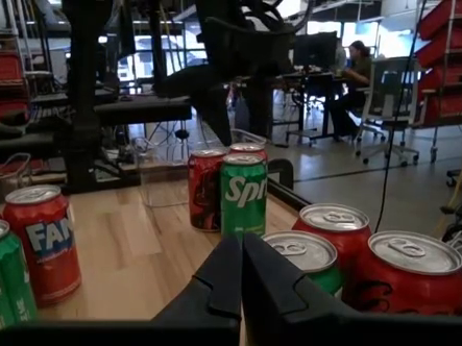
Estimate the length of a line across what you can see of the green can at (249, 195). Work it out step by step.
True size ≈ 6.2 cm
Endpoints: (221, 195), (266, 195)
Apparent size = 266 − 221 = 45 px
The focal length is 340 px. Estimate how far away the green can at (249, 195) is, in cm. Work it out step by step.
Depth = focal length × true size ÷ apparent size = 340 × 6.2 ÷ 45 = 46.8 cm
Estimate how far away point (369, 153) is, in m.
4.182
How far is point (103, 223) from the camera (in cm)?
57.7
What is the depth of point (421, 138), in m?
4.608
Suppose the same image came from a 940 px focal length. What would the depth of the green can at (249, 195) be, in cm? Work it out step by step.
Depth = focal length × true size ÷ apparent size = 940 × 6.2 ÷ 45 = 129.5 cm
